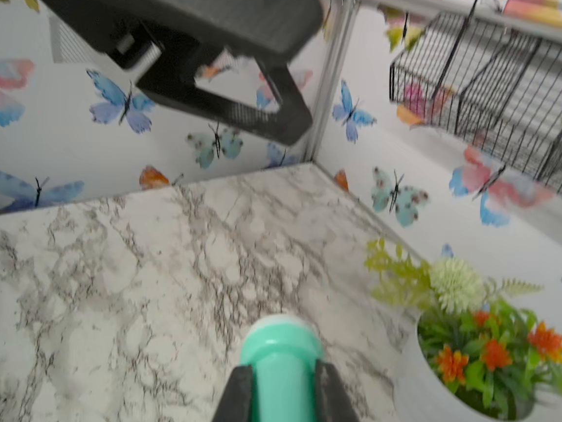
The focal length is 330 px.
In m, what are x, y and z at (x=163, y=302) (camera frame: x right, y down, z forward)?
(-0.168, 0.120, 0.469)

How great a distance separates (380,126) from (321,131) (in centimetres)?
18.3

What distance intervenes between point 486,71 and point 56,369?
0.690 metres

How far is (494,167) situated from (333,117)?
379mm

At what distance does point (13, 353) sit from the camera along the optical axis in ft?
1.247

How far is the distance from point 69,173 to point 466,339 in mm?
677

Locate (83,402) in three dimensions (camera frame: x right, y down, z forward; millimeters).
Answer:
(-214, 193, 359)

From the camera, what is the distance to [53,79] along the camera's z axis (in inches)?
20.36

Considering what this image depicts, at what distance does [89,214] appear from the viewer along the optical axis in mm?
564

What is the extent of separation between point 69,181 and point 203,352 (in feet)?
1.393

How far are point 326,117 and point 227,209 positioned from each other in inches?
14.23

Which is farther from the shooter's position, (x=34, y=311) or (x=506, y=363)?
(x=34, y=311)

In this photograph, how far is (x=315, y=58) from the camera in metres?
0.750

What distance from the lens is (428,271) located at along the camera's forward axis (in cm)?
39.0

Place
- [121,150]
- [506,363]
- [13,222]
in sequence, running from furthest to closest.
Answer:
[121,150] > [13,222] > [506,363]

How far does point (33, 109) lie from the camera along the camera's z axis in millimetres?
524

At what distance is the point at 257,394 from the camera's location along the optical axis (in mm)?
84

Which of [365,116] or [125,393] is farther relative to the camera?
[365,116]

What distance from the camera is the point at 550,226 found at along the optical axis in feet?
1.621

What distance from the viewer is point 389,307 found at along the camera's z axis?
1.782 feet

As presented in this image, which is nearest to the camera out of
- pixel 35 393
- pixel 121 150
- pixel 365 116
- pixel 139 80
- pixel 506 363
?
pixel 139 80

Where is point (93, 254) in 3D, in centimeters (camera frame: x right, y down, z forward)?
(-29.1, 6.2, 50.5)

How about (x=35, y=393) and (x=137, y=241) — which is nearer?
(x=35, y=393)
